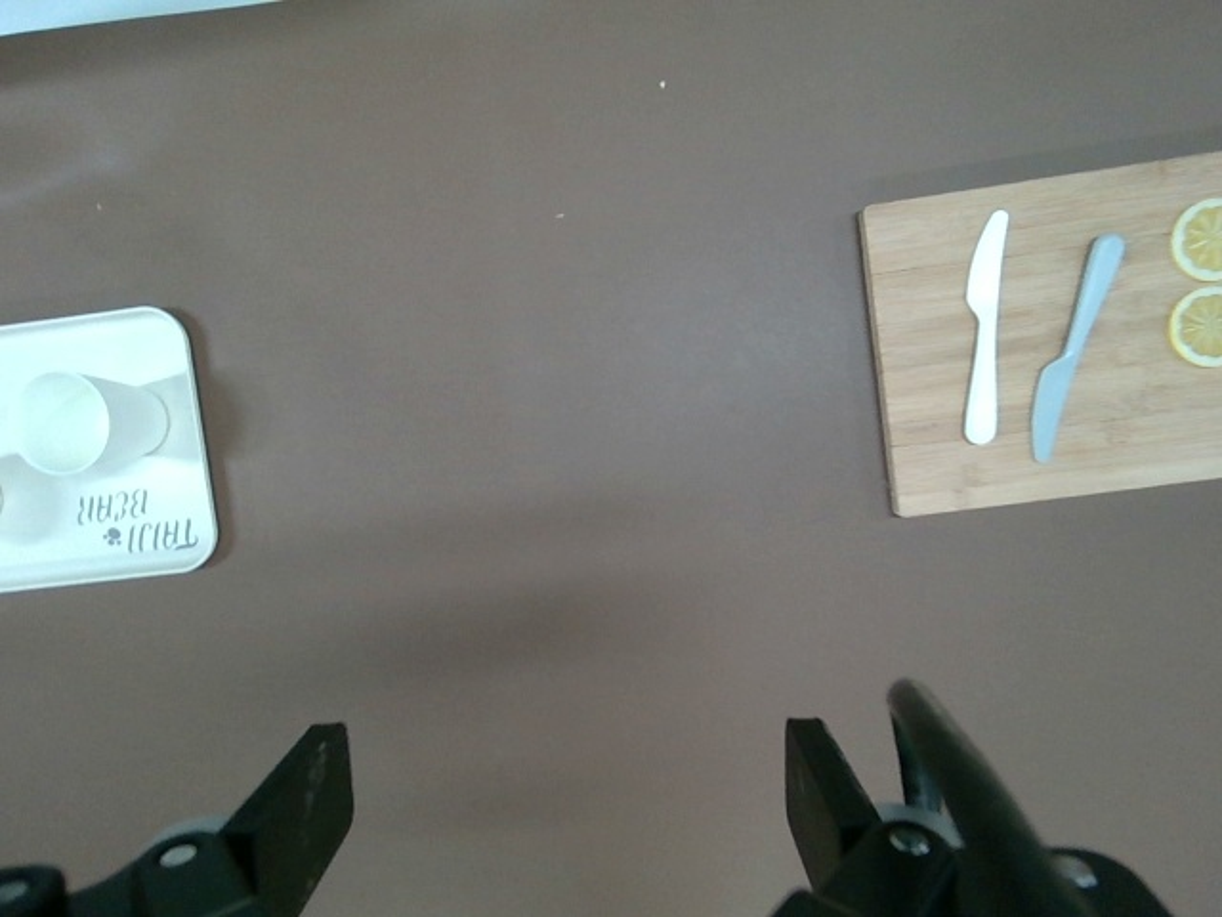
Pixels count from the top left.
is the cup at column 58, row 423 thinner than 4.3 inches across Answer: Yes.
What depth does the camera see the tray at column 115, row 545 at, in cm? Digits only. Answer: 62.3
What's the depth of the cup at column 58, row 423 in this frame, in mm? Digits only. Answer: 557
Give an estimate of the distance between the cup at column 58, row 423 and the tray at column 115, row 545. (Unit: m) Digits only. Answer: 0.120
